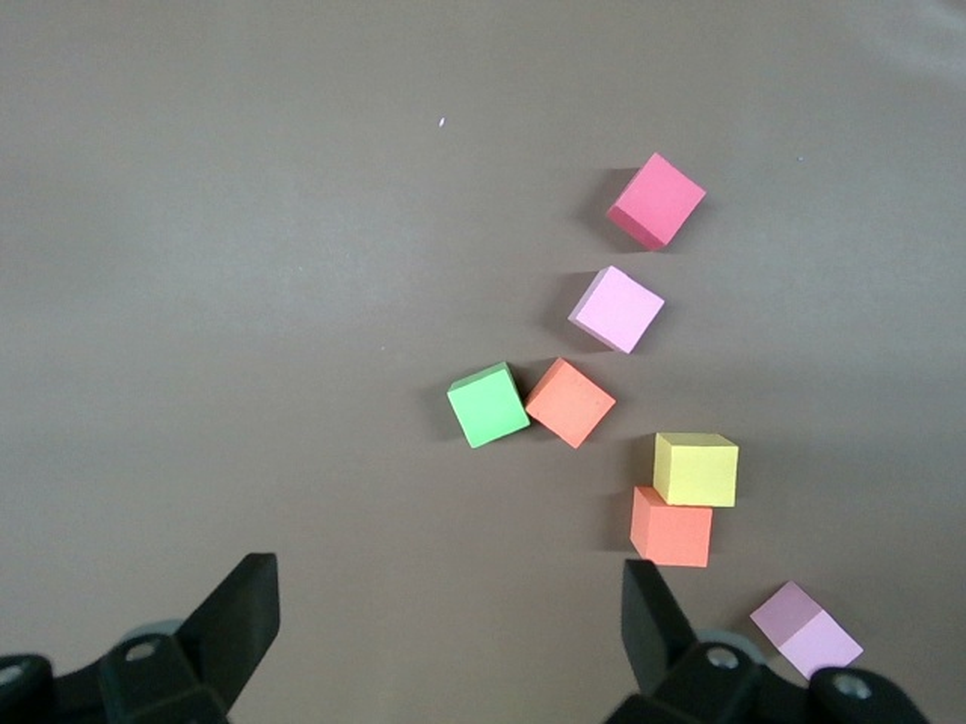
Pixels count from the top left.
The sideways direction that takes the gripper away from the orange block seen at (565, 400) is left.
In order to be centred horizontally, the yellow cube seen at (696, 463) would have to be shifted to the left.
